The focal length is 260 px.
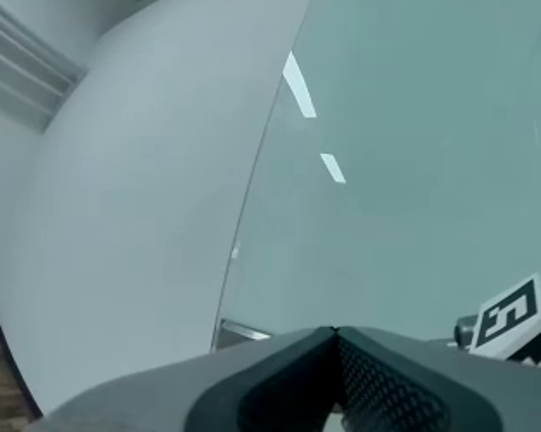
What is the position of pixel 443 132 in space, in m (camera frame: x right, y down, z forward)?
(0.256, -0.125, 0.321)

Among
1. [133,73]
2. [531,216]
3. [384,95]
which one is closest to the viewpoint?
[531,216]

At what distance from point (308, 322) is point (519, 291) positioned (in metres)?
0.272

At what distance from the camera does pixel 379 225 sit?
0.341 metres

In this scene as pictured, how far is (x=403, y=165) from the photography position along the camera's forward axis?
34.2 cm

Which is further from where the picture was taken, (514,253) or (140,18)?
(140,18)

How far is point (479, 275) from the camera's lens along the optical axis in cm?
26.3

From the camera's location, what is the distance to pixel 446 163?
0.311 m

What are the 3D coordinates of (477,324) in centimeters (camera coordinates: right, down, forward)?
(15.3, 8.8, 15.3)

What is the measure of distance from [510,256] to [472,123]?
0.673ft

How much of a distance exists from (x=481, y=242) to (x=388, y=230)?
128mm

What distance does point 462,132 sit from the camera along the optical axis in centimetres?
30.7

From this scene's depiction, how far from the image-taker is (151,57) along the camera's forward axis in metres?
0.996

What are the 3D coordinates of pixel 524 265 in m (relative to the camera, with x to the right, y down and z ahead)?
(0.318, 0.073, 0.236)

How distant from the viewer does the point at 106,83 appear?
1.197 metres

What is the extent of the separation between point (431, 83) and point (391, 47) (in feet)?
0.388

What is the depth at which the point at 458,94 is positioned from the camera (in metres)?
0.318

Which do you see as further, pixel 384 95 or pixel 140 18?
pixel 140 18

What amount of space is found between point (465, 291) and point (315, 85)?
42.5 centimetres

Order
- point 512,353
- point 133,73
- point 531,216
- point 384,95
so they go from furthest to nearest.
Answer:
point 133,73 → point 384,95 → point 531,216 → point 512,353

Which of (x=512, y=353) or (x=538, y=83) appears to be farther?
(x=538, y=83)

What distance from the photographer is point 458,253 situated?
282 mm

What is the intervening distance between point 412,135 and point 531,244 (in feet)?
0.765
